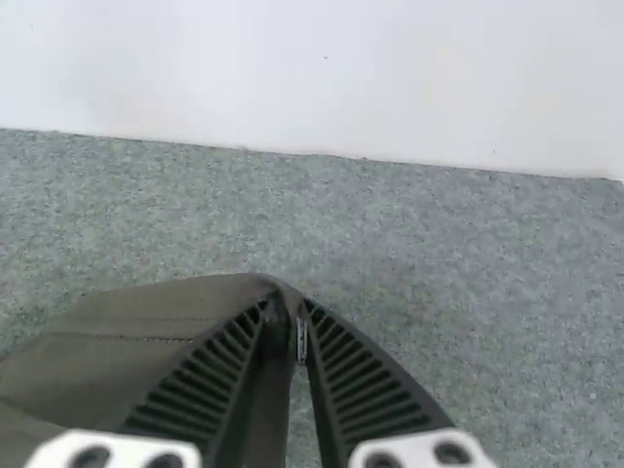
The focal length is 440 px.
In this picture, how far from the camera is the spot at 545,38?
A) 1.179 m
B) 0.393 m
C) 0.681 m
B) 0.393 m
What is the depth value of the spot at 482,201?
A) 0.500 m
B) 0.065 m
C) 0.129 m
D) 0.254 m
A) 0.500 m
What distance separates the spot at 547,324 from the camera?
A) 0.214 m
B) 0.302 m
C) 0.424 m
C) 0.424 m
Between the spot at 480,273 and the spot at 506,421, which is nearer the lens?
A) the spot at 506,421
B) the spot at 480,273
A) the spot at 506,421
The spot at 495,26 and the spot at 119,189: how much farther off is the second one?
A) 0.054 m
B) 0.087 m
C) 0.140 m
B) 0.087 m
